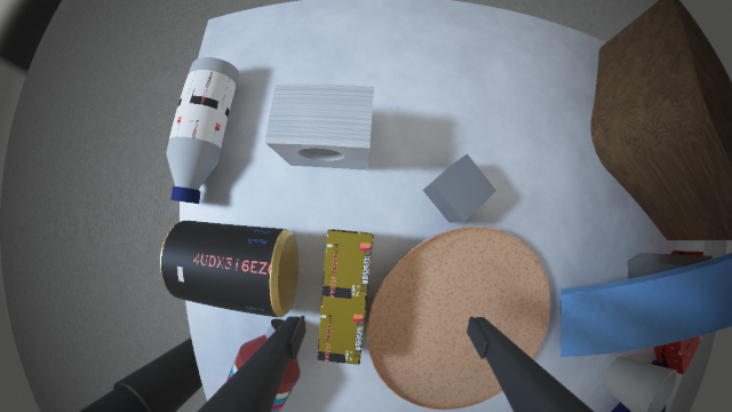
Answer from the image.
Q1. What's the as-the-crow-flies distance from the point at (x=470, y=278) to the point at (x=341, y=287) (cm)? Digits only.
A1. 13.2

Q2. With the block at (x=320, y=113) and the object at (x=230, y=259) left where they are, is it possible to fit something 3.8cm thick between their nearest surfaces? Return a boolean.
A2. True

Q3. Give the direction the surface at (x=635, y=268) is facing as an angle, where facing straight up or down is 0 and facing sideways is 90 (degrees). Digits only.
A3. 90

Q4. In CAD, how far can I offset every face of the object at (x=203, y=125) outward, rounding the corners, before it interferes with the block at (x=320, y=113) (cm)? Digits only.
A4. 6.8

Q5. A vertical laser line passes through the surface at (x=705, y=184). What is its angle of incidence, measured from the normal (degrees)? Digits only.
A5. 90

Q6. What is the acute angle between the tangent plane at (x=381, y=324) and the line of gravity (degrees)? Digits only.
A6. 72

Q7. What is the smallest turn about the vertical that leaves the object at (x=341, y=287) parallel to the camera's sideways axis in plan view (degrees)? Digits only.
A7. 84

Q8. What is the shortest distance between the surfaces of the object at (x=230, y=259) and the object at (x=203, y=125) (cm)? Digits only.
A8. 1.7

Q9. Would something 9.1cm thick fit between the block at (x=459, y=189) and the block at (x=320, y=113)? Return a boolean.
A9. False

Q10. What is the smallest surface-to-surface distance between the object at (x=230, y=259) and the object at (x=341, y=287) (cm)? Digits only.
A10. 2.8

